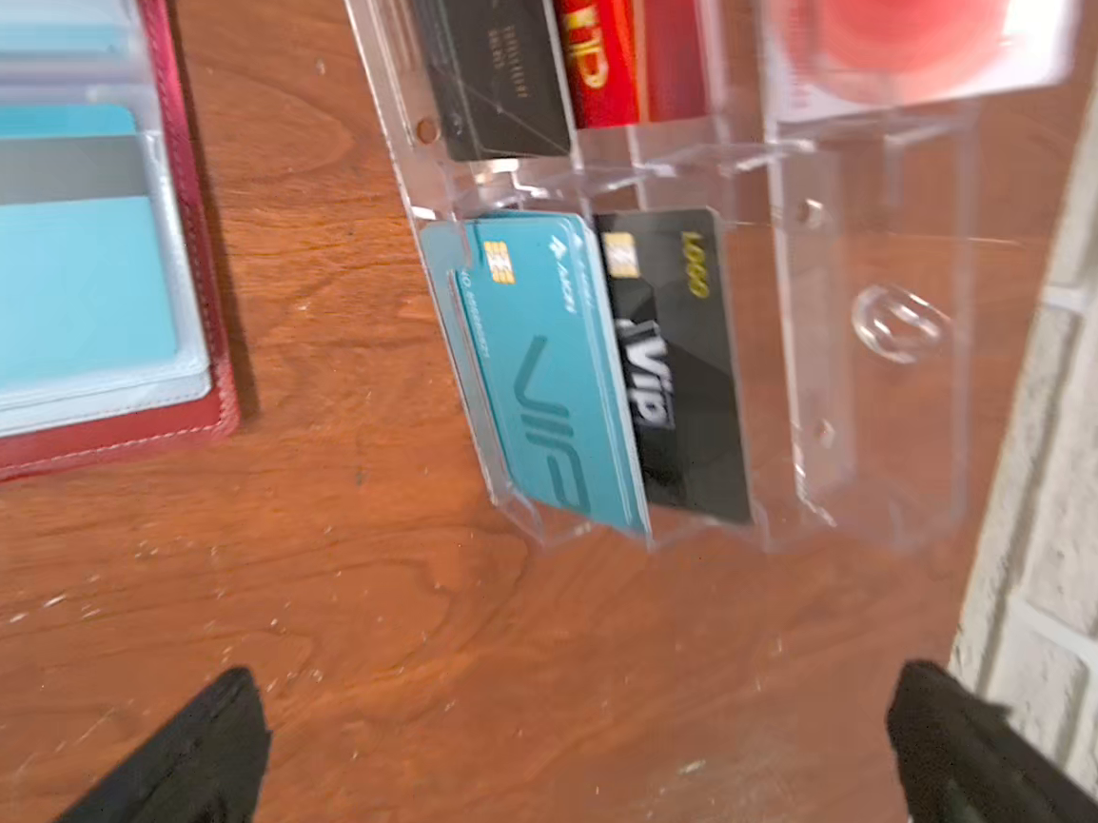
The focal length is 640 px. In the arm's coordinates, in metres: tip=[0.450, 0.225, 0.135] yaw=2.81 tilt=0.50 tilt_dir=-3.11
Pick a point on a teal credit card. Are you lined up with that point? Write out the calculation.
Teal credit card: pixel (535, 299)
Going straight down, the gripper lands at: (394, 405)
Gap right in the image ≈ 0.030 m
Gap up in the image ≈ 0.037 m
Image right, in the arm's axes = (cos(yaw), sin(yaw)) = (cos(2.81), sin(2.81)) = (-0.946, 0.326)
Image up, in the arm's axes = (-sin(yaw), cos(yaw)) = (-0.326, -0.946)
Move = gap right · image right + gap up · image up = 0.030 · (-0.946, 0.326) + 0.037 · (-0.326, -0.946) = (-0.040, -0.025) m
New position = tip + move = (0.450, 0.225) + (-0.040, -0.025) = (0.410, 0.200) m
Length of the move = √((-0.040)² + (-0.025)²) = 0.047 m
Lined up (within 0.02 m)? 0.047 ≥ 0.02, so no
